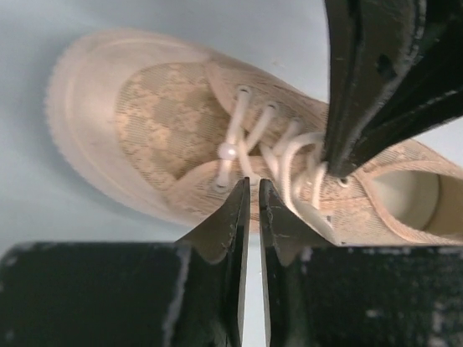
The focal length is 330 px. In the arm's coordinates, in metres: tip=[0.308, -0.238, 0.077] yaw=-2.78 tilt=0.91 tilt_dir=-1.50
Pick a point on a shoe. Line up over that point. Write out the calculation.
Shoe: at (162, 120)
Where the gripper would land: (218, 173)
Error right in the image ≈ -0.037 m
Error up in the image ≈ 0.031 m
Image right, in the arm's axes = (cos(yaw), sin(yaw)) = (cos(-2.78), sin(-2.78)) = (-0.935, -0.354)
Image up, in the arm's axes = (-sin(yaw), cos(yaw)) = (0.354, -0.935)
Move = error right × image right + error up × image up = -0.037 × (-0.935, -0.354) + 0.031 × (0.354, -0.935) = (0.046, -0.016) m
New position = tip + move = (0.308, -0.238) + (0.046, -0.016) = (0.354, -0.254) m
Length of the move = √(0.046² + (-0.016)²) = 0.049 m
Lined up to begin with (within 0.02 m)? 0.049 ≥ 0.02, so no
